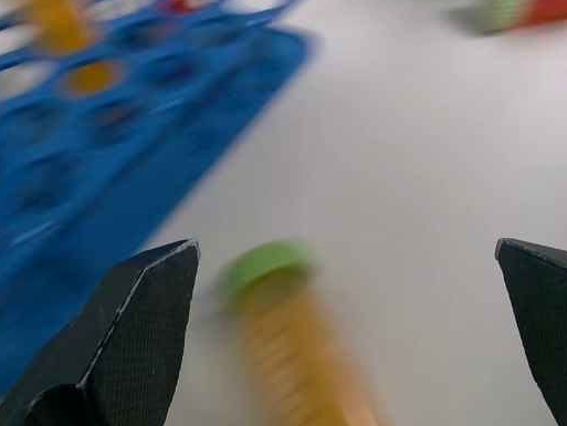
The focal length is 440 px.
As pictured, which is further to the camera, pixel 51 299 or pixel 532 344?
pixel 51 299

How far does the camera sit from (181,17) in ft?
0.731

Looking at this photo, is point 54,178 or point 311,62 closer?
point 54,178

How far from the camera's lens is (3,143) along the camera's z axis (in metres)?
0.179

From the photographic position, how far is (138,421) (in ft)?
0.225

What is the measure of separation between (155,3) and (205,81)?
0.074 metres

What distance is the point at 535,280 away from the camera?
0.270 ft

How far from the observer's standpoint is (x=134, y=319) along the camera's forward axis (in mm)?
69

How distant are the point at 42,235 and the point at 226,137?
0.101 m

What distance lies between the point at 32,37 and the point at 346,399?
0.680ft

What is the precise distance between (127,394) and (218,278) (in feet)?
0.375

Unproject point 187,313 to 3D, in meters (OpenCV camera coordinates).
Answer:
(-0.020, 0.022, 0.094)

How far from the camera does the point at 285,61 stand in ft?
0.811

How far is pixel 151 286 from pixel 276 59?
0.194 metres

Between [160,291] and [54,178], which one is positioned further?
[54,178]

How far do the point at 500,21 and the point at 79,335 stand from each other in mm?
284

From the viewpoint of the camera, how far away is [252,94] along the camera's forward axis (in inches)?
9.18

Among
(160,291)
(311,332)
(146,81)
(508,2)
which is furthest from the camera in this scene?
(508,2)

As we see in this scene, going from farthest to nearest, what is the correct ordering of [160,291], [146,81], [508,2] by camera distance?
[508,2]
[146,81]
[160,291]

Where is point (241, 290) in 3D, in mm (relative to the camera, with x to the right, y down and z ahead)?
(-14, 27, 151)

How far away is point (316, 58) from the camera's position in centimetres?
26.3

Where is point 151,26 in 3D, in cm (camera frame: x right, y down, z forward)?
(-6.5, -9.3, 22.1)

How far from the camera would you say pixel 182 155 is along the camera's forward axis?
0.198 m
